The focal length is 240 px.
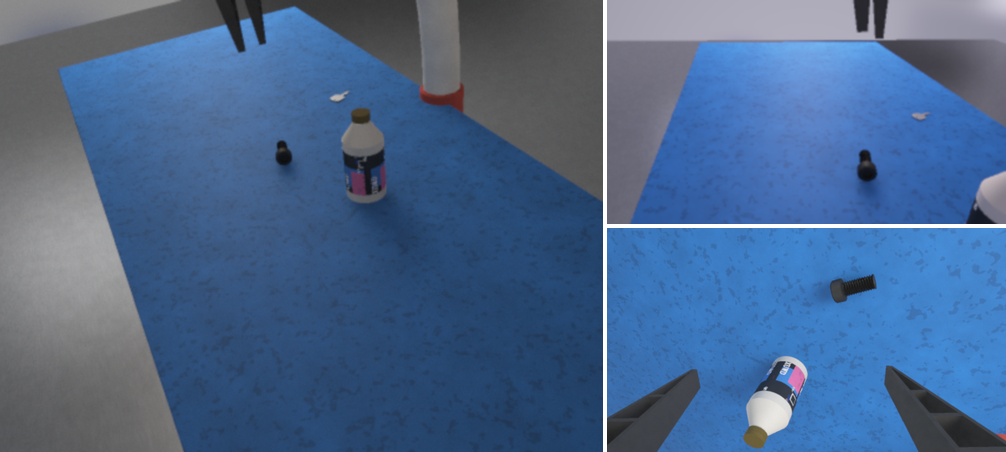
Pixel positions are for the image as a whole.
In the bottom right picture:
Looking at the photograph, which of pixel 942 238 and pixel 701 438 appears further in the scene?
pixel 701 438

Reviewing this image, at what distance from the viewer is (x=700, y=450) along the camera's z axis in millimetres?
699

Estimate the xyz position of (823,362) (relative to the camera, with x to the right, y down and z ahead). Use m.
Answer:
(0.028, 0.038, 0.411)

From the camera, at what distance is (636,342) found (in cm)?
51.8

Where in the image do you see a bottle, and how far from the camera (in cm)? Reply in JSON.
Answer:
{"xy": [774, 400], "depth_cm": 34.0}

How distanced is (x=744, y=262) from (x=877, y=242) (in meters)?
0.19

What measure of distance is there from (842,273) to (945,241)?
0.12 meters

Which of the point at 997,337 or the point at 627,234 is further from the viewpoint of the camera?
the point at 627,234

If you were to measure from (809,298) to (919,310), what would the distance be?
0.15m

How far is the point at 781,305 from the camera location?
374 mm

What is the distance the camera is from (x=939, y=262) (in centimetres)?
28.7

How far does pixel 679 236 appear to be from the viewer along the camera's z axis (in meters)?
0.36

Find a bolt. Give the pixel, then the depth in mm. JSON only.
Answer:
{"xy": [851, 287], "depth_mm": 308}

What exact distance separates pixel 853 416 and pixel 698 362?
1.084ft

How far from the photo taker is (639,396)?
63.4cm

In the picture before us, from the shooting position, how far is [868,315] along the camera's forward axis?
0.34 m

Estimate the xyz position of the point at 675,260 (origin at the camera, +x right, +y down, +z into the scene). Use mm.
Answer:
(-210, -128, 383)

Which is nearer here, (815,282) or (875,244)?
(875,244)

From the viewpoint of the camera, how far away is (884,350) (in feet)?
1.21
